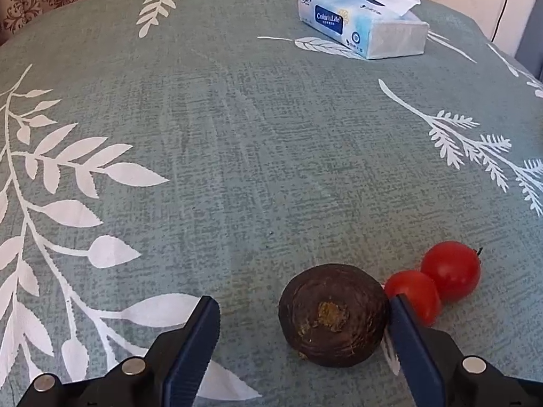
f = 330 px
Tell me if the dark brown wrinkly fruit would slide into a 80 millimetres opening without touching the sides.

yes

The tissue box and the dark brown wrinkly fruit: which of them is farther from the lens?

the tissue box

